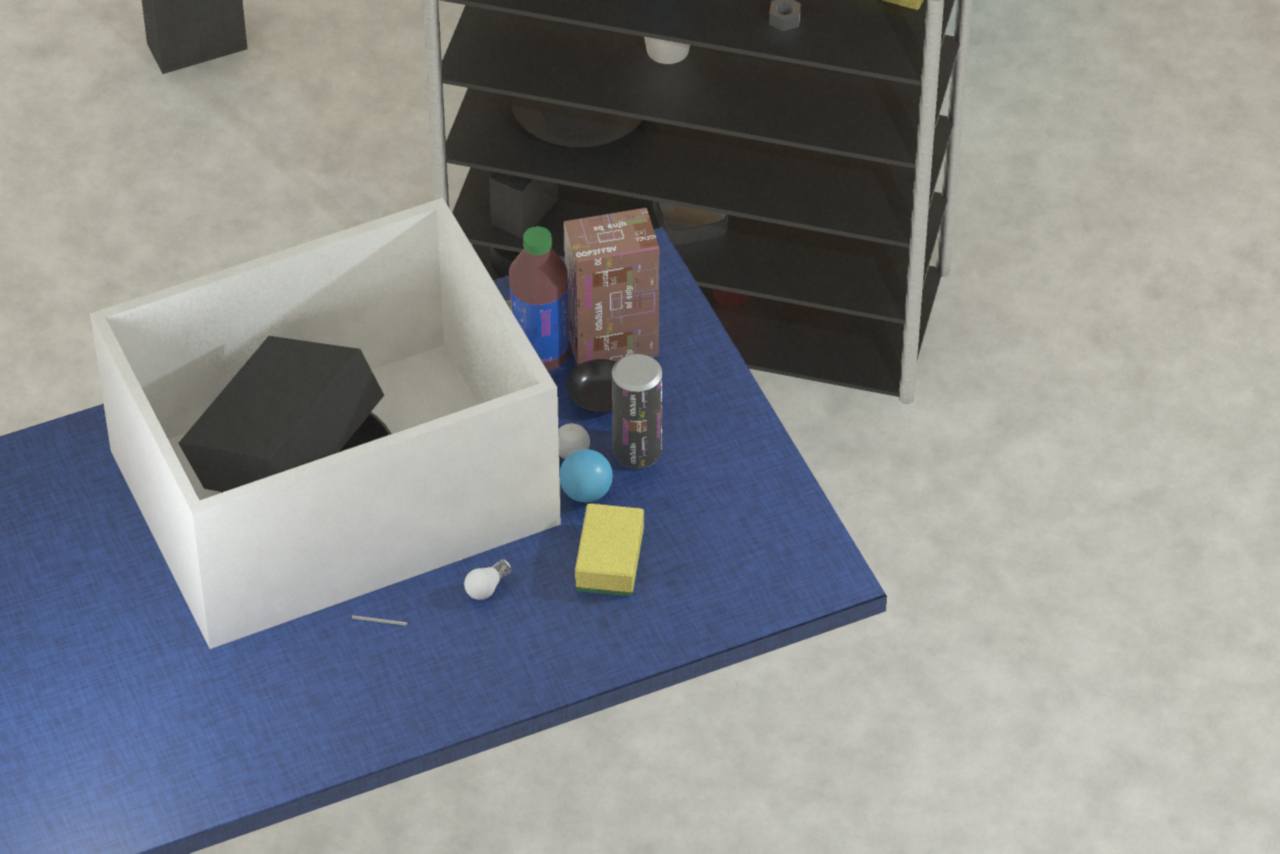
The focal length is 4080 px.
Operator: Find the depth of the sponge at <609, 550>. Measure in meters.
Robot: 4.3
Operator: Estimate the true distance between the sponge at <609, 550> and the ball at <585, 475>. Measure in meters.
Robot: 0.1
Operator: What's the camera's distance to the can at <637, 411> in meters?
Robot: 4.3
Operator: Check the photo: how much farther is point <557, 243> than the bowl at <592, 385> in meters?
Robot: 1.2
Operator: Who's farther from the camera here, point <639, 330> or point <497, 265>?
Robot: point <497, 265>
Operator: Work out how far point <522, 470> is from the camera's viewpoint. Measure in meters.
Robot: 4.3
